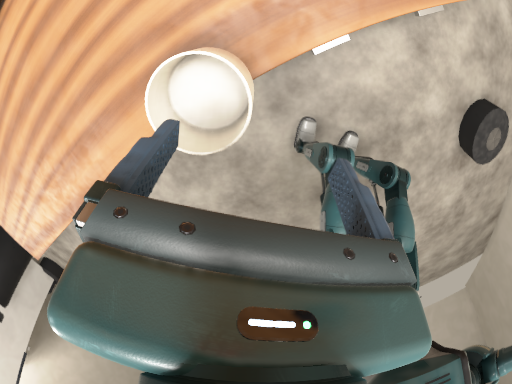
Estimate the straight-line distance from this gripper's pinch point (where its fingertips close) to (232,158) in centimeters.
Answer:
114.0

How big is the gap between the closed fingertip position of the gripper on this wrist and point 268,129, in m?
1.05

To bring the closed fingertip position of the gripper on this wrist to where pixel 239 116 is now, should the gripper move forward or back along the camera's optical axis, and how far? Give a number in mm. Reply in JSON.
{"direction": "forward", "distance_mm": 95}

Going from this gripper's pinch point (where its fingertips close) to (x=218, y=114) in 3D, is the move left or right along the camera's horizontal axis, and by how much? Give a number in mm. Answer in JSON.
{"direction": "left", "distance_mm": 45}

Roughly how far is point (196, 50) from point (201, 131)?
0.347 ft

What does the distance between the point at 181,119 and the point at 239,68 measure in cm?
10.6

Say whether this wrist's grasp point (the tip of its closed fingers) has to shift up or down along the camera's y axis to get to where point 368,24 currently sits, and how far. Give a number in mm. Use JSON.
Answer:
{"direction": "up", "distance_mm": 148}

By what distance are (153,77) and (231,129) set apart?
0.333ft

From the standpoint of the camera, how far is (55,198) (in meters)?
0.34

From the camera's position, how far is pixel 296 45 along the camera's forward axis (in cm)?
19.4

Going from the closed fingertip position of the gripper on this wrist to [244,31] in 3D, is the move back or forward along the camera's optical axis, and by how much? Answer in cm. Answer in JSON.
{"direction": "forward", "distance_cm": 3.6}

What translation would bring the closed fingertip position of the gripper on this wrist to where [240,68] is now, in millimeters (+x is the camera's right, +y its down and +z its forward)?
(-15, -78, 24)

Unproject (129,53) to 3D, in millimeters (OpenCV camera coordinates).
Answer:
(-144, -158, 194)

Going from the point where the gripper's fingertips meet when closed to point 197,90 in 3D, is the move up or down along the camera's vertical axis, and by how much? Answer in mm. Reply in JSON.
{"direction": "up", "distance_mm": 83}

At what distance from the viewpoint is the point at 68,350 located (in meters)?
2.92

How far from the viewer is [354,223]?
11.5 cm

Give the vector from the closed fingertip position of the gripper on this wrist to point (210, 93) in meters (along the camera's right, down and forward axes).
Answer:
(-0.052, -0.080, 0.078)

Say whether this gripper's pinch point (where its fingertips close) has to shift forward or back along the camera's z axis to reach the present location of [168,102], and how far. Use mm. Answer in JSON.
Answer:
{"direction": "forward", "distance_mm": 78}

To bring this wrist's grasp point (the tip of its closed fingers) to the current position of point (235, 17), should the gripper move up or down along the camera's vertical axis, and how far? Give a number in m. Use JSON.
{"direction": "up", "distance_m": 0.145}

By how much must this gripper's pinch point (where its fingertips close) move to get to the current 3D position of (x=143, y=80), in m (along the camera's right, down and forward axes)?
(-0.133, -0.101, 0.067)
